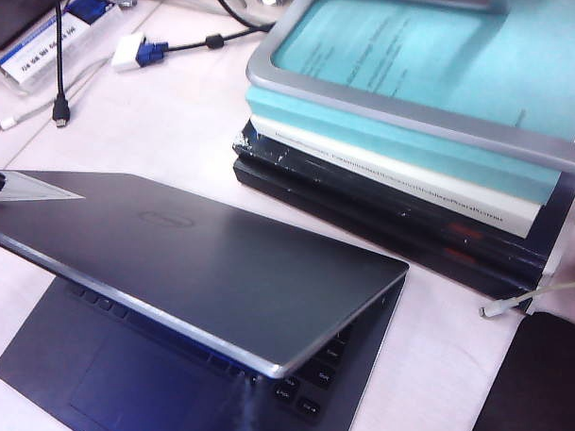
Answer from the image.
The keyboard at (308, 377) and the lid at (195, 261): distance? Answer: 14.6 centimetres
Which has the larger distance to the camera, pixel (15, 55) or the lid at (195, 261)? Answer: Pixel (15, 55)
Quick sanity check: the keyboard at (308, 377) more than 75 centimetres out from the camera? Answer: No
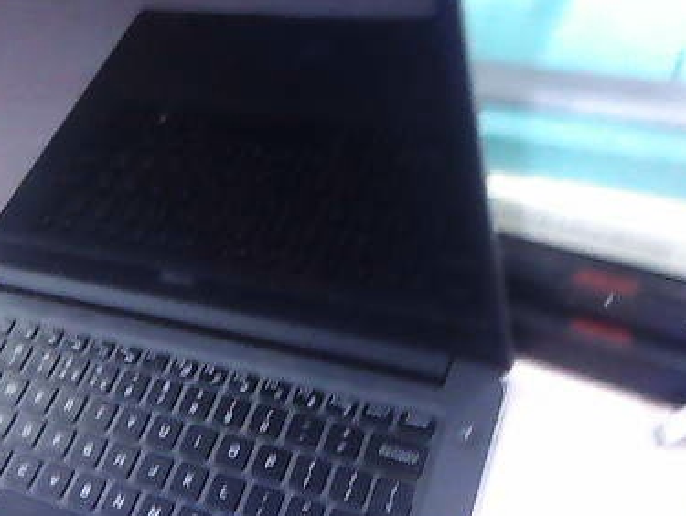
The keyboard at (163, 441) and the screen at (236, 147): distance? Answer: 16.0 centimetres
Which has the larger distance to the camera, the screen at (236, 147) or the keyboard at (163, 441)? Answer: The keyboard
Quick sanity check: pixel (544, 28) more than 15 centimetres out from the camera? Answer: Yes
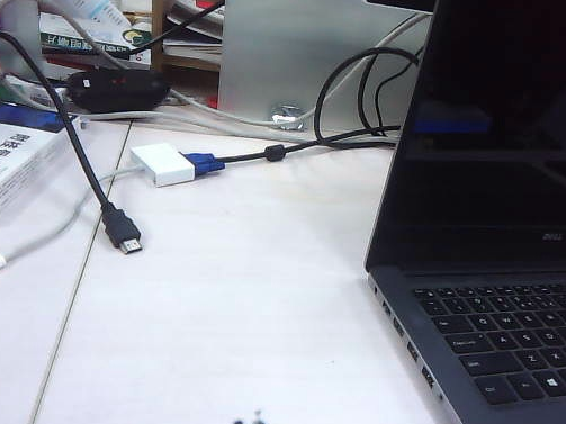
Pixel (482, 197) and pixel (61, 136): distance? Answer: 37.9 centimetres
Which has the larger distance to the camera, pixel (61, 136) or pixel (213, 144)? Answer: Pixel (213, 144)
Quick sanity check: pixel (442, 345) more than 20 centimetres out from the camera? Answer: Yes
